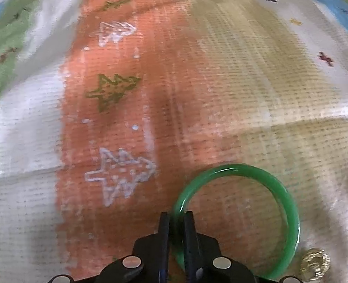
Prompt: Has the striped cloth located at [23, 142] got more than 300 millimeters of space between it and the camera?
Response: no

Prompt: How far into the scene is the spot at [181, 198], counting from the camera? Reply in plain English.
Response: It's 122 millimeters away.

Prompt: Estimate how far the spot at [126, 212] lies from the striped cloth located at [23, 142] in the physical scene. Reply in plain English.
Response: Close to 97 millimeters.

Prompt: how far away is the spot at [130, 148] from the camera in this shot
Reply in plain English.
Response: I'd say 139 millimeters.

